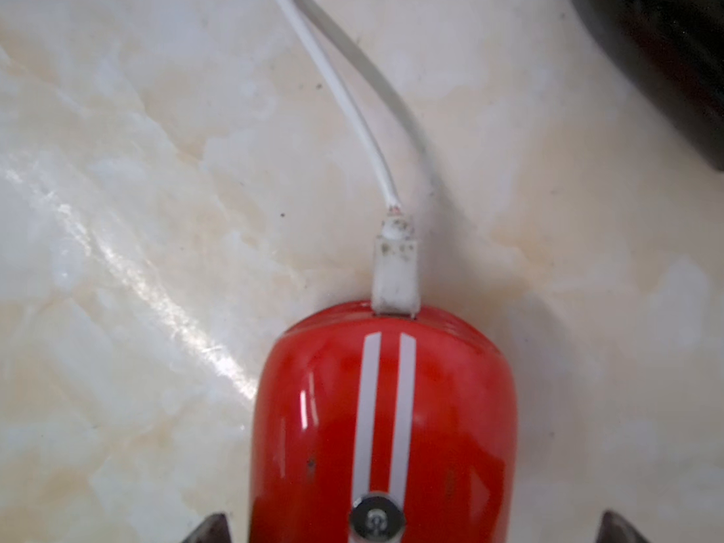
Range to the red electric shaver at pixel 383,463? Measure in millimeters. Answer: 77 millimeters
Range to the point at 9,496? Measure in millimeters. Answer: 128 millimeters
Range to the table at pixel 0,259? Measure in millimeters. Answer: 118 millimeters
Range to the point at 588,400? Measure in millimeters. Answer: 105 millimeters
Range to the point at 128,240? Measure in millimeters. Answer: 114 millimeters
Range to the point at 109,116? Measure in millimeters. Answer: 110 millimeters
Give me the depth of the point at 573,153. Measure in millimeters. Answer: 98 millimeters
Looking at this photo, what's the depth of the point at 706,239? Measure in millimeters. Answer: 97 millimeters
